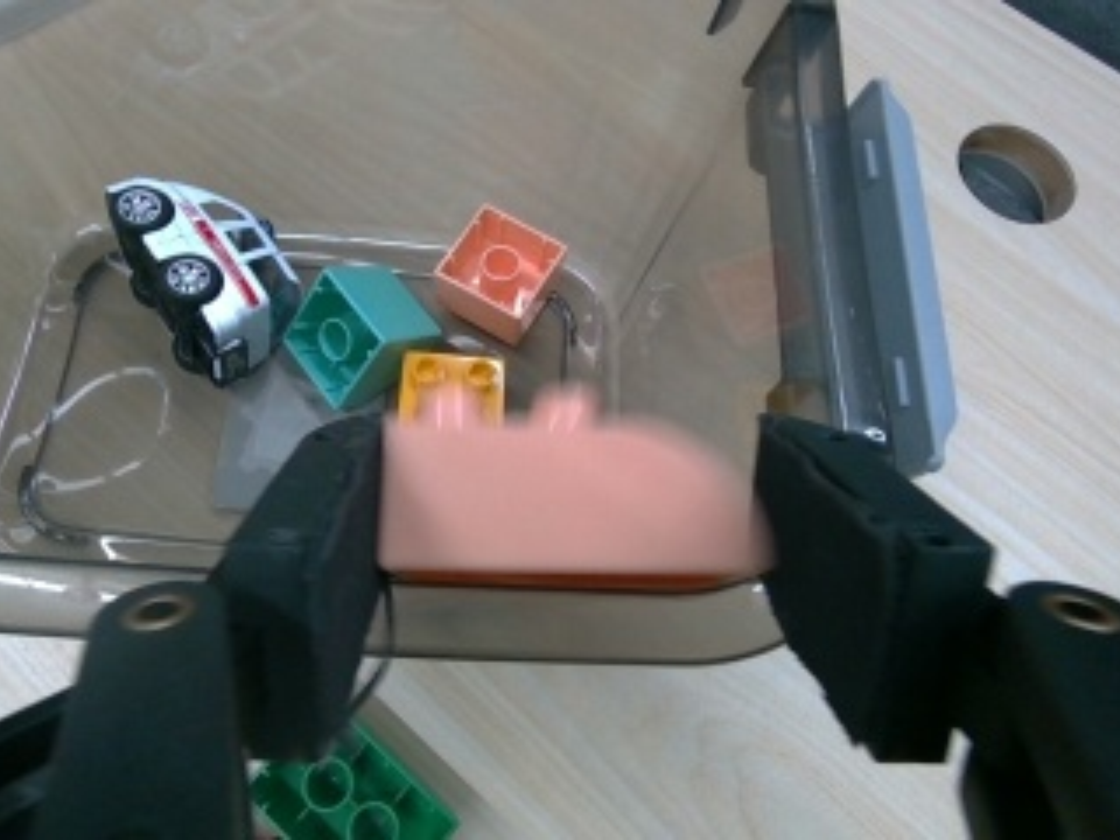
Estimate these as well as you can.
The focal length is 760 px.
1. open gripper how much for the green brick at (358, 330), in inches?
My estimate is 1.7 in.
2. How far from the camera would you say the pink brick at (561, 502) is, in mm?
About 90 mm.
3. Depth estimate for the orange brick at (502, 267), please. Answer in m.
Depth: 0.247 m.
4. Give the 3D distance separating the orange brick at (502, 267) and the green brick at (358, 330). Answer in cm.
Estimated: 5.1 cm.
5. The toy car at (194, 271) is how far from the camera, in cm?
Depth: 21.3 cm.
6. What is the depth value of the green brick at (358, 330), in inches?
Estimated at 9.2 in.
